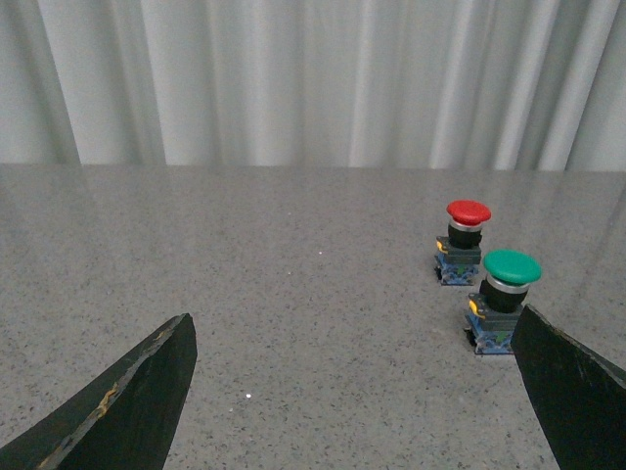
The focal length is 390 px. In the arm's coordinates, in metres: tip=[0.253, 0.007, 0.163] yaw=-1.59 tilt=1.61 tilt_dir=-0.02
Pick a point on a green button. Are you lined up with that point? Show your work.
Green button: at (504, 299)
Spot straight below the gripper: below the image
Offset right in the image: about 0.128 m
Offset up in the image: about 0.142 m
Image right, in the arm's axes = (cos(yaw), sin(yaw)) = (cos(-1.59), sin(-1.59)) = (-0.019, -1.000)
Image up, in the arm's axes = (-sin(yaw), cos(yaw)) = (1.000, -0.019)
Move = offset right * image right + offset up * image up = 0.128 * (-0.019, -1.000) + 0.142 * (1.000, -0.019) = (0.140, -0.131) m
Goal = tip + move = (0.253, 0.007) + (0.140, -0.131) = (0.393, -0.124) m
Distance to move = sqrt(0.140^2 + (-0.131)^2) = 0.192 m
Lined up (within 0.02 m)? 0.192 >= 0.02, so no
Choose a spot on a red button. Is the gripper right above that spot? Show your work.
Red button: at (462, 240)
Spot straight below the gripper: below the image
Offset right in the image: about 0.132 m
Offset up in the image: about 0.236 m
Image right, in the arm's axes = (cos(yaw), sin(yaw)) = (cos(-1.59), sin(-1.59)) = (-0.019, -1.000)
Image up, in the arm's axes = (-sin(yaw), cos(yaw)) = (1.000, -0.019)
Move = offset right * image right + offset up * image up = 0.132 * (-0.019, -1.000) + 0.236 * (1.000, -0.019) = (0.233, -0.136) m
Goal = tip + move = (0.253, 0.007) + (0.233, -0.136) = (0.486, -0.129) m
Distance to move = sqrt(0.233^2 + (-0.136)^2) = 0.270 m
Lined up (within 0.02 m)? 0.270 >= 0.02, so no
